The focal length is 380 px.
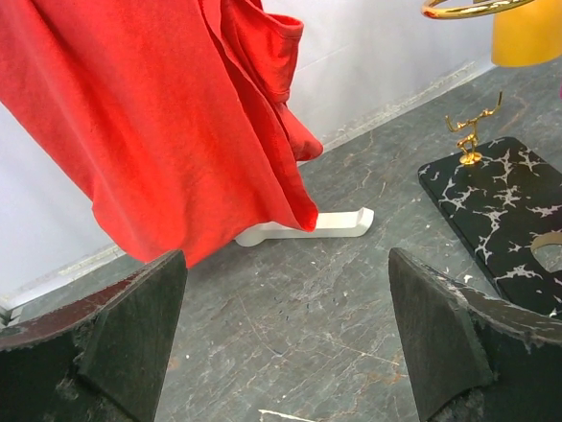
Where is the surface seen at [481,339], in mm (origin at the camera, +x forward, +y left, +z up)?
(75, -41, -26)

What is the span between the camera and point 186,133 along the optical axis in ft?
1.225

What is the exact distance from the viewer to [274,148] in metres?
0.359

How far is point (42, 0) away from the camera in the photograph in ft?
1.019

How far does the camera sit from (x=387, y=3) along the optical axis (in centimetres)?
57.6

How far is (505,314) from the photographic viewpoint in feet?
0.268

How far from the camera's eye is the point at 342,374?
366 millimetres

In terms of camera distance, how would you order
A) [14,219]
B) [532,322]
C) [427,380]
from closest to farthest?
[532,322] → [427,380] → [14,219]

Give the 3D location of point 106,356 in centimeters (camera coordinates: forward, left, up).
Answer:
(8.6, 4.0, -3.3)

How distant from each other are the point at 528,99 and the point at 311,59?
35.4cm

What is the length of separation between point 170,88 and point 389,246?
30.7 centimetres

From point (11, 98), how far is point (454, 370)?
17.62 inches

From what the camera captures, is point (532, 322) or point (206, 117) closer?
point (532, 322)

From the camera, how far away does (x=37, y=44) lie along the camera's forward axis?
0.325 meters

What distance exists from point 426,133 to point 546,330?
0.591m

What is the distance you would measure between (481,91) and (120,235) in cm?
62.8

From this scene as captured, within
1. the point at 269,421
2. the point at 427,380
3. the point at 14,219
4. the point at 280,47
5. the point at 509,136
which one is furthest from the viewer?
the point at 14,219

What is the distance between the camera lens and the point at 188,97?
35.3cm

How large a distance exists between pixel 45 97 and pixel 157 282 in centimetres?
34.6

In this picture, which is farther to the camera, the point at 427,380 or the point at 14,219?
the point at 14,219

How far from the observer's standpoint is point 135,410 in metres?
0.101

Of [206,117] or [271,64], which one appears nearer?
[271,64]

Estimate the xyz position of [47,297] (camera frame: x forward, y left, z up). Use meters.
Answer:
(0.643, 0.397, -0.148)
